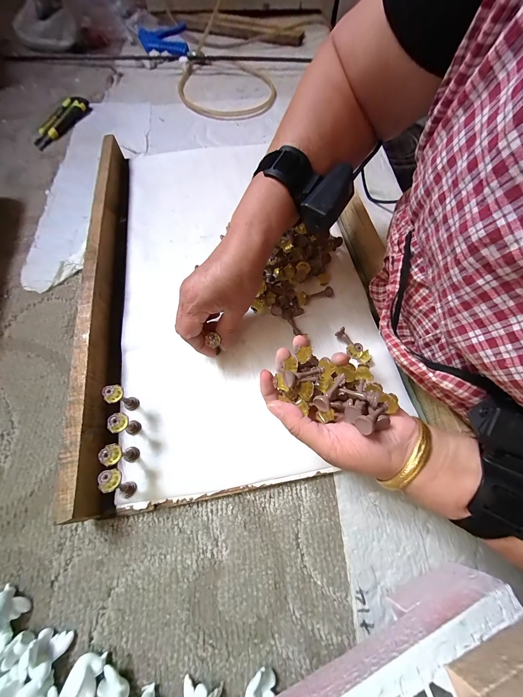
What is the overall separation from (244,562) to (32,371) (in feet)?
1.118

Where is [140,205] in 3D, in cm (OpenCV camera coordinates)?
(-21.0, -24.9, 43.5)

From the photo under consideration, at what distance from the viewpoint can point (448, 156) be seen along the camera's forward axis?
154mm

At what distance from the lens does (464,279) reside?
0.516 feet

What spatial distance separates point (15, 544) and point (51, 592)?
6.0 centimetres

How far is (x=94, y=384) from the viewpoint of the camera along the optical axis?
27.7 centimetres

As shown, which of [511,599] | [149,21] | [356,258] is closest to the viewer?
[511,599]

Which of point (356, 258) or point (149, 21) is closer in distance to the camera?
point (356, 258)

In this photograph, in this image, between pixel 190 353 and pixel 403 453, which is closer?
pixel 403 453

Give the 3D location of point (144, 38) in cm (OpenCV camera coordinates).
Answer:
(-32.3, -86.1, 69.4)

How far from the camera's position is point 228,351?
0.323 m

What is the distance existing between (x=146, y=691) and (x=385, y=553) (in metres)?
0.235

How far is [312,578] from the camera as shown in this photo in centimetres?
24.1

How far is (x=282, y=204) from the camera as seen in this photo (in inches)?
9.90

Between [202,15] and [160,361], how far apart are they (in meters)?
1.093

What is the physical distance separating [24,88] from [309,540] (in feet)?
3.609

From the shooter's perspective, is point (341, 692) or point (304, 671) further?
point (304, 671)

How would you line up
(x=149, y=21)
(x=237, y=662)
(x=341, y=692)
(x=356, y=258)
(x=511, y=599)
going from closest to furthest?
(x=341, y=692), (x=511, y=599), (x=237, y=662), (x=356, y=258), (x=149, y=21)

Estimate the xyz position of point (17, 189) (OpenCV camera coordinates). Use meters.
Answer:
(-0.440, -0.288, 0.452)

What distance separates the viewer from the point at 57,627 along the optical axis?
0.725 feet

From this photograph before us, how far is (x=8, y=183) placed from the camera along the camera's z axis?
1.478 feet

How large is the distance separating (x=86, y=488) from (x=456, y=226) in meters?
0.357

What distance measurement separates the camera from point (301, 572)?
243 millimetres
